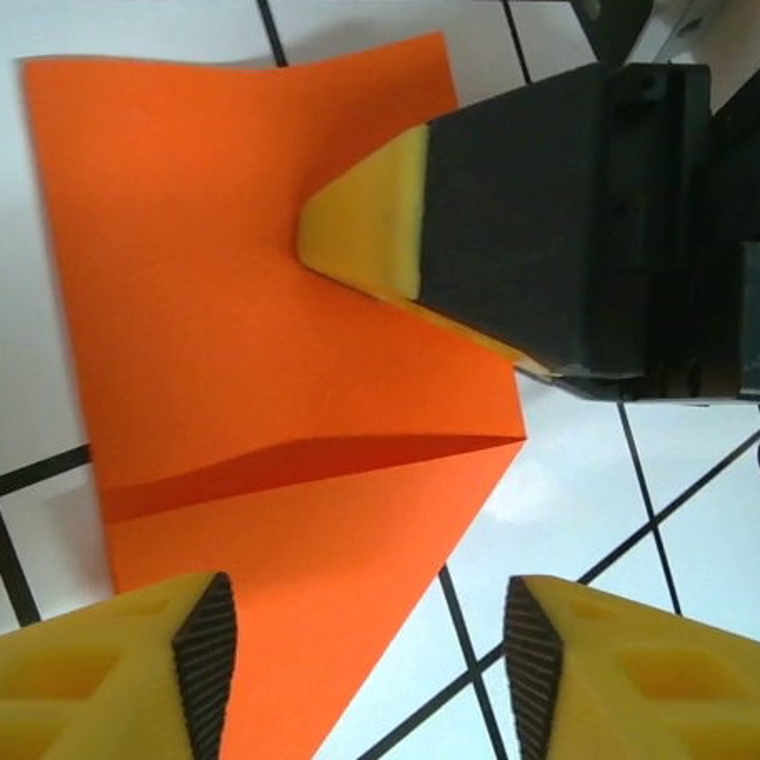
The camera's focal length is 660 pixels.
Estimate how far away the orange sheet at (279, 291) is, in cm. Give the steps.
Physical size ≈ 16.1 cm
Edges: (239, 70), (352, 693)
Apparent size = √((352 - 239)² + (693 - 70)²) = 633 px
Distance = focal length × physical size / apparent size = 660 × 16.1 / 633 = 16.8 cm
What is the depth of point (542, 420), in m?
0.22
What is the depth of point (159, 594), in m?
0.08
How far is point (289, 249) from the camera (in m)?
0.17
